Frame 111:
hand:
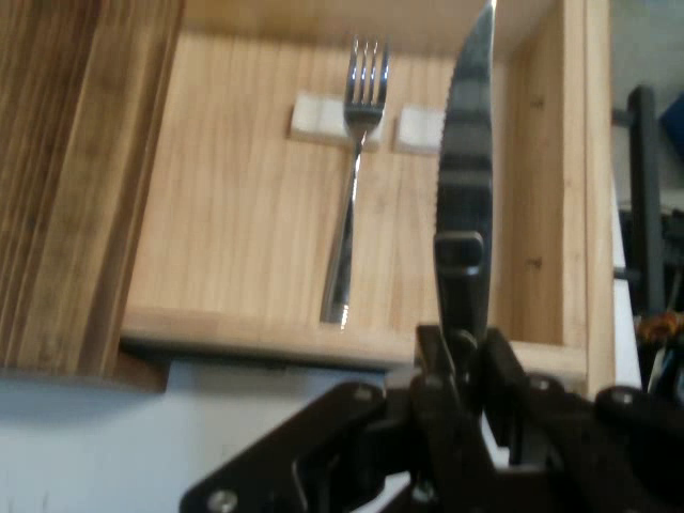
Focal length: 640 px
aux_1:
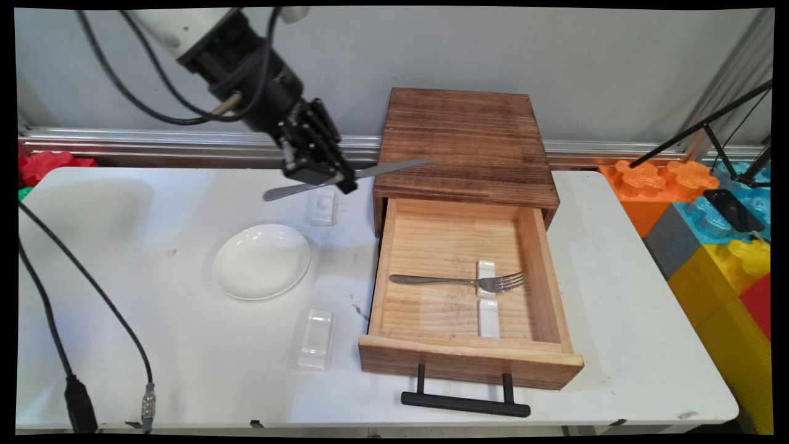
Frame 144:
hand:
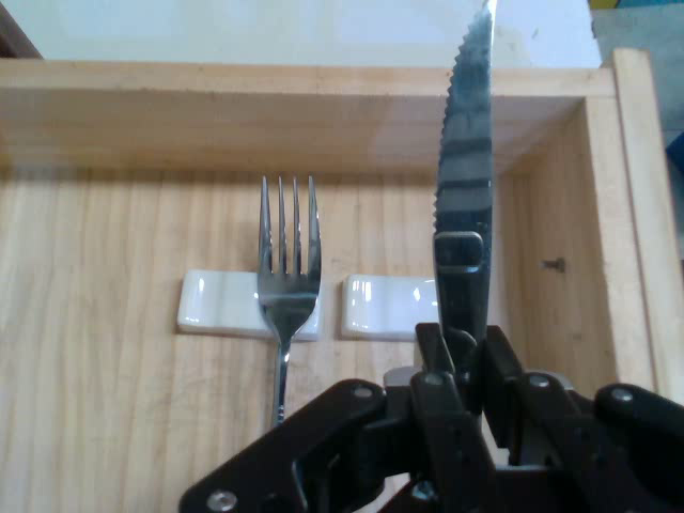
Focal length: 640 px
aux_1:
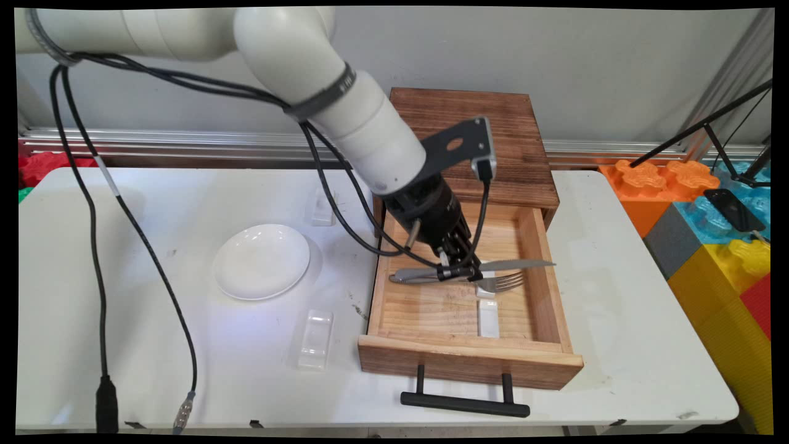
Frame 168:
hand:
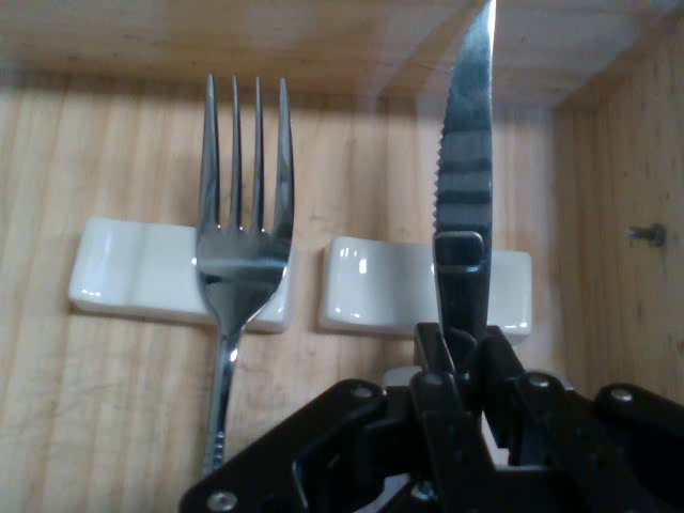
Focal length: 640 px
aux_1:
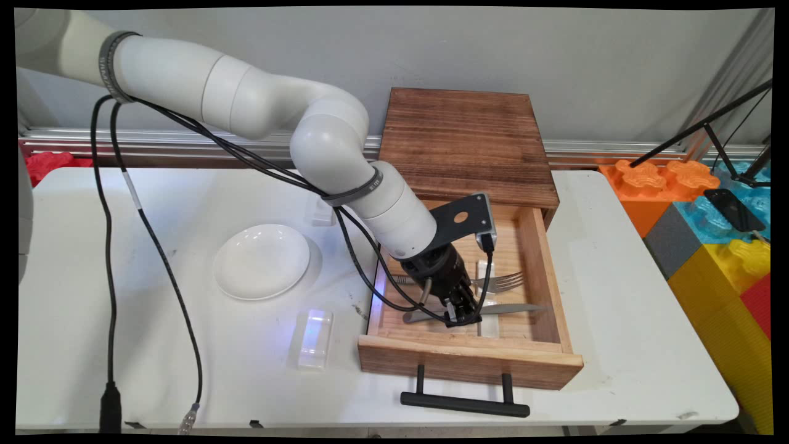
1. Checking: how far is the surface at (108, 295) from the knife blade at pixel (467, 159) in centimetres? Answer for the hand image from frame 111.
I get 27.3 centimetres.
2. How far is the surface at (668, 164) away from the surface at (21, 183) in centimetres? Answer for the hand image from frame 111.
Best guess: 106.2 centimetres.
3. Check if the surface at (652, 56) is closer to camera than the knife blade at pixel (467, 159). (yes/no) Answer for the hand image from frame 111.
No.
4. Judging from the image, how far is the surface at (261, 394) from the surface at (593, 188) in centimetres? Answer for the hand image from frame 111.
It's about 28.2 centimetres.
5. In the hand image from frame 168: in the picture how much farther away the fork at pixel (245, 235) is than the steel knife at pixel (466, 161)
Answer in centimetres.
Looks like 4.5 centimetres.
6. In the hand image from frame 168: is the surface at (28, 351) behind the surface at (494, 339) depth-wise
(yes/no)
Yes.
